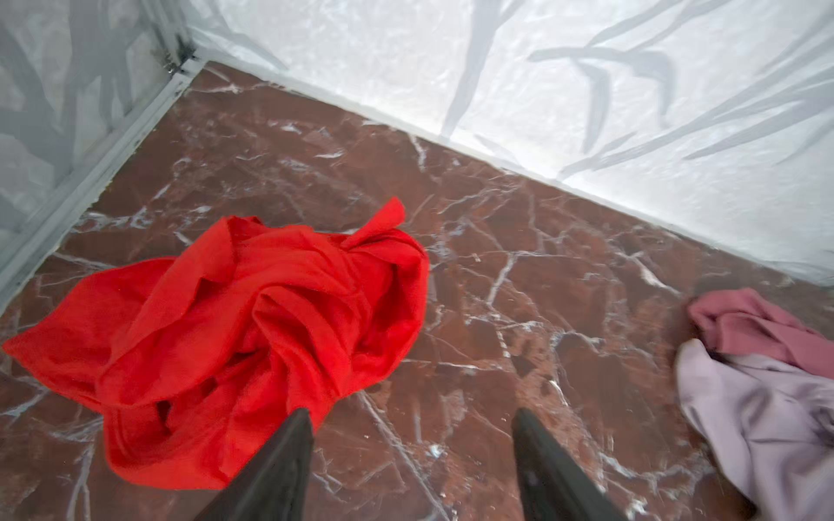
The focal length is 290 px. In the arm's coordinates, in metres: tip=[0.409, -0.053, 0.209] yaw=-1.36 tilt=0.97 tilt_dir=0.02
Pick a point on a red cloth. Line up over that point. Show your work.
Red cloth: pixel (195, 344)
Where the gripper would land: (352, 424)
Gap right in the picture ≈ -0.115 m
Gap up in the picture ≈ 0.046 m
Picture right, in the arm's axes = (cos(yaw), sin(yaw)) = (cos(-1.36), sin(-1.36)) = (0.209, -0.978)
Picture up, in the arm's axes = (-sin(yaw), cos(yaw)) = (0.978, 0.209)
Move = gap right × picture right + gap up × picture up = -0.115 × (0.209, -0.978) + 0.046 × (0.978, 0.209) = (0.021, 0.122) m
New position = tip + move = (0.409, -0.053) + (0.021, 0.122) = (0.430, 0.069) m
Distance to move = √(0.021² + 0.122²) = 0.124 m
Lined up to begin with (within 0.02 m)? 0.124 ≥ 0.02, so no
